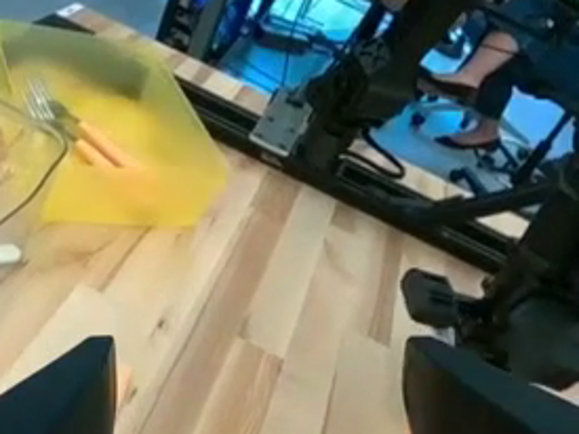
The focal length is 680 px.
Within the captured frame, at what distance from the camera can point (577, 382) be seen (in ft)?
1.69

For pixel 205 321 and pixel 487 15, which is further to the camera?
pixel 487 15

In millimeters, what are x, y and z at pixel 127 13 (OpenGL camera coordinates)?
(-777, 964, -3210)

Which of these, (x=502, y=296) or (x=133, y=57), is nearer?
(x=502, y=296)

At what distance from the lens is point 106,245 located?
1.890ft

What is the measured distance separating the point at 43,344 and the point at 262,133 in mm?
424

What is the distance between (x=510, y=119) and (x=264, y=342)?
3.04m

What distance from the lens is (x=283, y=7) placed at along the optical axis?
3.16m

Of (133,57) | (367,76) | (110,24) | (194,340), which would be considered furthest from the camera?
(110,24)

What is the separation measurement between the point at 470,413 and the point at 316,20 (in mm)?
3170

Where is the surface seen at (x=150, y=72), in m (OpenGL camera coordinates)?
(-0.163, 0.167, -0.786)

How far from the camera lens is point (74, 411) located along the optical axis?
76mm

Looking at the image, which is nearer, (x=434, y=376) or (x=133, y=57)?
(x=434, y=376)

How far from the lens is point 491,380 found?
0.09m

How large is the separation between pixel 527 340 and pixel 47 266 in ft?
1.21

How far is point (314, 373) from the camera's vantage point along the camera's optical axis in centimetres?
56.3

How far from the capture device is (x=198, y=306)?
22.28 inches

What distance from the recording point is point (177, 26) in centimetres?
279.6

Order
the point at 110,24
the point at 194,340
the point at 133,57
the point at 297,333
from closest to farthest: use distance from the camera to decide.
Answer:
1. the point at 194,340
2. the point at 297,333
3. the point at 133,57
4. the point at 110,24

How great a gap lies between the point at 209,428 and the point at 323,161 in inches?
16.19

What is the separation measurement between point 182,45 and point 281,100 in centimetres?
202.2

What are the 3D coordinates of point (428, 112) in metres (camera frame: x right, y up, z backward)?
(0.666, 0.508, -3.508)

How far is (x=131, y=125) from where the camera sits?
75.0 centimetres
